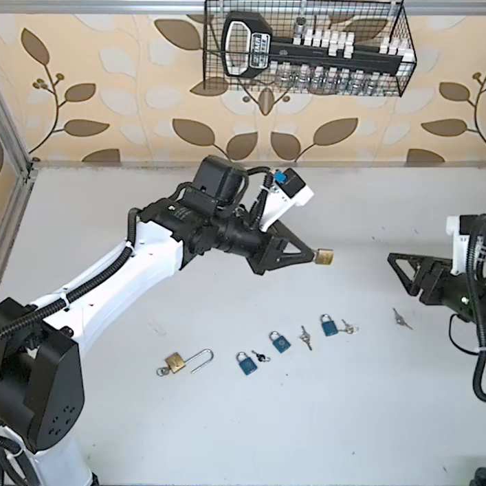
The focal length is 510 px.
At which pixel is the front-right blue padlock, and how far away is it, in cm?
(328, 328), 95.1 cm
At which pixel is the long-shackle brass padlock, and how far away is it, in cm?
(174, 363), 90.6 cm
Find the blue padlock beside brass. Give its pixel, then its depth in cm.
(248, 366), 90.4 cm
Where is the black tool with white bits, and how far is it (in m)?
(249, 49), 0.863 m
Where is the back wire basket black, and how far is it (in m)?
(324, 36), 0.831 m
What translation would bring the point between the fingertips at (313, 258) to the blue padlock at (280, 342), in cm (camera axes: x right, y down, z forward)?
-3.6, 16.9, 16.6
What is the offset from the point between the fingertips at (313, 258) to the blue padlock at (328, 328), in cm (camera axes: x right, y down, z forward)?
5.7, 14.7, 18.6
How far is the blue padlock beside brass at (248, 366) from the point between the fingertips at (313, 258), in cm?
26.6
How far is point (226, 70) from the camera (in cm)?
91.1
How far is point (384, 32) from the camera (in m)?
0.977
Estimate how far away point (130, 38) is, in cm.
101.5
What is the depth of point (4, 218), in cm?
119.4
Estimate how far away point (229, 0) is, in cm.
92.3
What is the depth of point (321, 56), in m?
0.845
